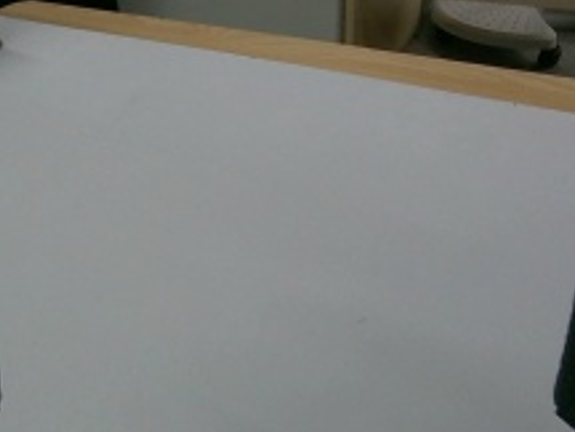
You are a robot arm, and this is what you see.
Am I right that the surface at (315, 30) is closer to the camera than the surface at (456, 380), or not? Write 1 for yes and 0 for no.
0
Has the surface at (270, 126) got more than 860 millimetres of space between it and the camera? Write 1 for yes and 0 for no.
0
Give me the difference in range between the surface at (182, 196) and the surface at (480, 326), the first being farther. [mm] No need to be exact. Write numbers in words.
eighty-one millimetres
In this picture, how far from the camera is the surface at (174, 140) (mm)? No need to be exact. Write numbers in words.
three hundred seventy-nine millimetres
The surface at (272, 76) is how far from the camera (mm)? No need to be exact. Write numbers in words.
four hundred forty-nine millimetres
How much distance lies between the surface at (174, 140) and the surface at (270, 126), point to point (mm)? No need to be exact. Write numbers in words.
sixty-four millimetres
